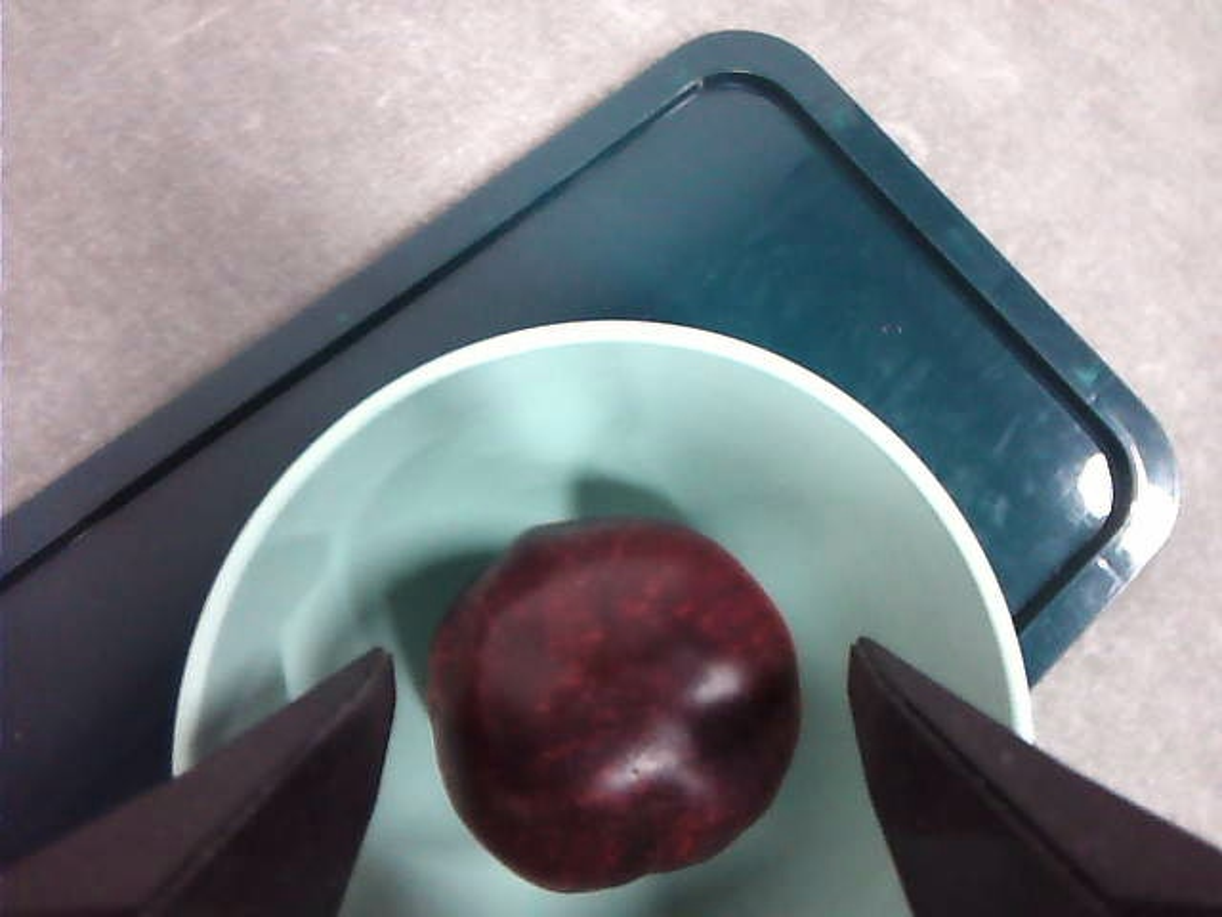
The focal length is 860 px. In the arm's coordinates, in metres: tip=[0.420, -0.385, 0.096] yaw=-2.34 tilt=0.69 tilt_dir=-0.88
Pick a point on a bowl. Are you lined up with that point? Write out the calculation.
Bowl: pixel (900, 518)
Going straight down, the gripper lands at: (632, 668)
Offset right in the image ≈ 0.046 m
Offset up in the image ≈ 0.025 m
Image right, in the arm's axes = (cos(yaw), sin(yaw)) = (cos(-2.34), sin(-2.34)) = (-0.696, -0.718)
Image up, in the arm's axes = (-sin(yaw), cos(yaw)) = (0.718, -0.696)
Move = offset right * image right + offset up * image up = 0.046 * (-0.696, -0.718) + 0.025 * (0.718, -0.696) = (-0.014, -0.050) m
New position = tip + move = (0.420, -0.385) + (-0.014, -0.050) = (0.406, -0.435) m
Distance to move = sqrt((-0.014)^2 + (-0.050)^2) = 0.052 m
Lined up (within 0.02 m)? 0.052 >= 0.02, so no
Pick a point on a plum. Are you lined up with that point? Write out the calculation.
Plum: pixel (615, 700)
Going straight down, the gripper lands at: (632, 668)
Offset right in the image ≈ -0.001 m
Offset up in the image ≈ -0.004 m
Image right, in the arm's axes = (cos(yaw), sin(yaw)) = (cos(-2.34), sin(-2.34)) = (-0.696, -0.718)
Image up, in the arm's axes = (-sin(yaw), cos(yaw)) = (0.718, -0.696)
Move = offset right * image right + offset up * image up = -0.001 * (-0.696, -0.718) + (-0.004) * (0.718, -0.696) = (-0.002, 0.004) m
New position = tip + move = (0.420, -0.385) + (-0.002, 0.004) = (0.418, -0.381) m
Distance to move = sqrt((-0.002)^2 + 0.004^2) = 0.004 m
Lined up (within 0.02 m)? 0.004 < 0.02, so yes
